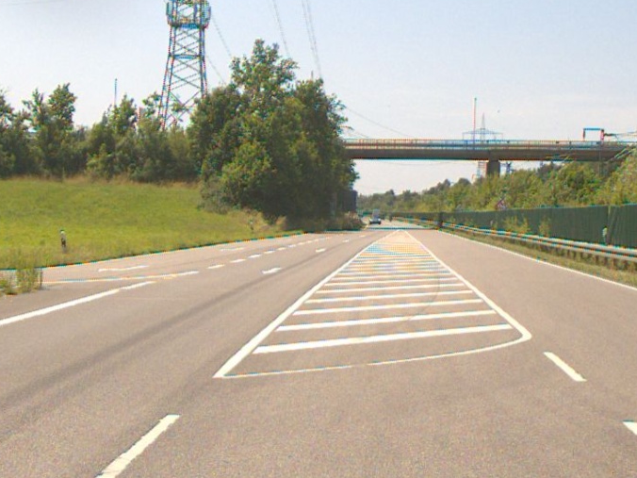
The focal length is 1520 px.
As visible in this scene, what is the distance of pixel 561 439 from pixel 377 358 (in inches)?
225

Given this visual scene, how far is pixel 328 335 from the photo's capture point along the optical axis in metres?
19.8

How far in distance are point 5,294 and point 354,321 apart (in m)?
8.51

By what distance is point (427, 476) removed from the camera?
9.14 meters

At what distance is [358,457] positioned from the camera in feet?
32.7

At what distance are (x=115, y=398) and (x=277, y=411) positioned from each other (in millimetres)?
1637

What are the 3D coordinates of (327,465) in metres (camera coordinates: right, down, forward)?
(0.06, 1.33, 9.44)

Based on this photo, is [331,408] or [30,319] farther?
[30,319]

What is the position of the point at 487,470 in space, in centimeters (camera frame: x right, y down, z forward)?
(103, 135, 930)

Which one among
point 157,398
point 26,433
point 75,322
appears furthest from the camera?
point 75,322

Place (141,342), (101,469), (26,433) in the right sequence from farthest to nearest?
(141,342) > (26,433) > (101,469)

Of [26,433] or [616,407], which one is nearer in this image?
[26,433]

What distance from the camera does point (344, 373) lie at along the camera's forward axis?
1498cm

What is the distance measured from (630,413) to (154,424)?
3.74 metres

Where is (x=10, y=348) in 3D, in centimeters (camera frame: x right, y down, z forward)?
(-353, 119, 1752)

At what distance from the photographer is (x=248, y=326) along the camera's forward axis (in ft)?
68.7

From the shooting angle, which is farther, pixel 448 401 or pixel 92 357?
pixel 92 357

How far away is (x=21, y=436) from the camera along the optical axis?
423 inches

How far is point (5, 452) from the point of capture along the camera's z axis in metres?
9.98

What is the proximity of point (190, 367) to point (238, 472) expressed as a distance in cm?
616

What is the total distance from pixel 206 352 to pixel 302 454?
24.2 ft

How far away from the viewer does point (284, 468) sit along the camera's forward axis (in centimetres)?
936

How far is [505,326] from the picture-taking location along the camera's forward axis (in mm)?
21235
